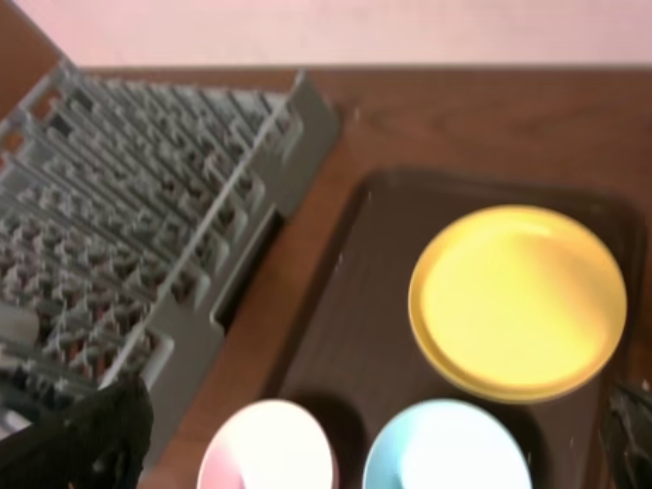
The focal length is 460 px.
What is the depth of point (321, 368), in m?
0.444
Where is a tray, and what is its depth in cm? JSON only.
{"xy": [354, 371], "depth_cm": 43.3}
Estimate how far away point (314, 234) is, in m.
0.533
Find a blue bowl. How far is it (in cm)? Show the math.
Location: (445, 462)
Edge pixels: (369, 453), (521, 453)
Span in pixels = 521 - 369 = 152 px
Actual span ≈ 11.2 cm
Depth = focal length · actual span / span in pixels = 460 · 11.2 / 152 = 33.9 cm
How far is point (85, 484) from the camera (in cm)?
7.6
